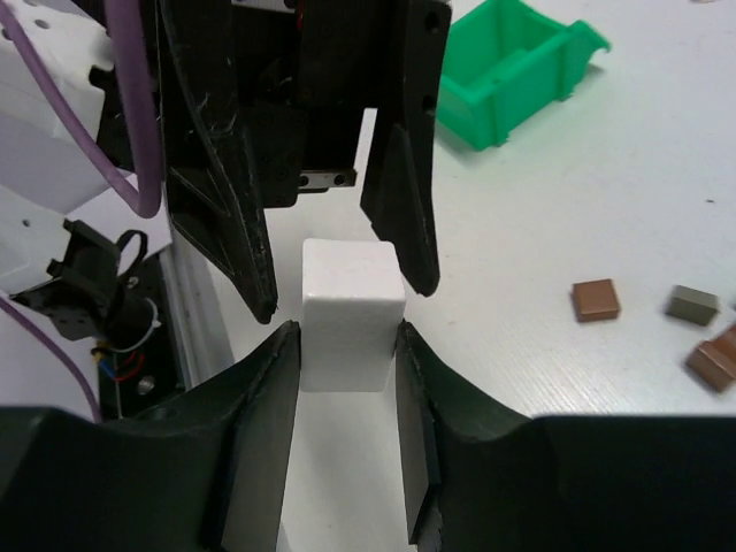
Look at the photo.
Question: Quick one: depth of the spot at pixel 390,155?
Answer: About 0.194 metres

Question: Quick one: depth of the spot at pixel 236,372?
Answer: About 0.099 metres

Question: Quick one: depth of the spot at pixel 365,429?
Answer: About 0.376 metres

Question: Quick one: depth of the spot at pixel 399,464?
Answer: About 0.353 metres

Question: Quick one: depth of the spot at pixel 496,152?
Answer: About 0.485 metres

